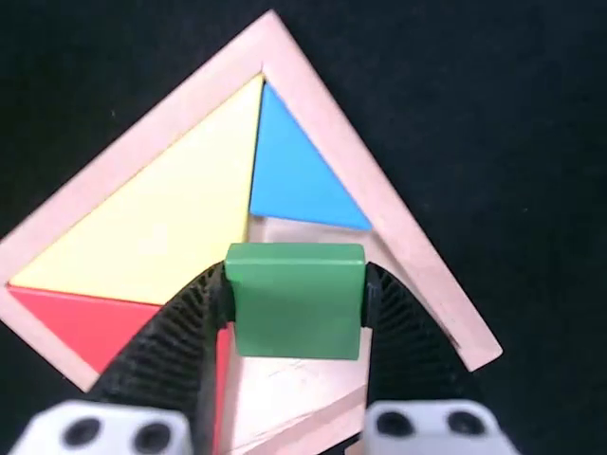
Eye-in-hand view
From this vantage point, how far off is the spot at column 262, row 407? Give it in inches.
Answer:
Approximately 6.1 inches
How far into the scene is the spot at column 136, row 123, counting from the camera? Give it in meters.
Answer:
Approximately 0.120 meters
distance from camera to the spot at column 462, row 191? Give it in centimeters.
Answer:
Approximately 12.9 centimeters
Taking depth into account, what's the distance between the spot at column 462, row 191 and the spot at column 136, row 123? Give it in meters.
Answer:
Approximately 0.096 meters
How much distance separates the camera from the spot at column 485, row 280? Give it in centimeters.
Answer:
Approximately 13.9 centimeters
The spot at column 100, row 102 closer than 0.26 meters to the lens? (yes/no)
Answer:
Yes
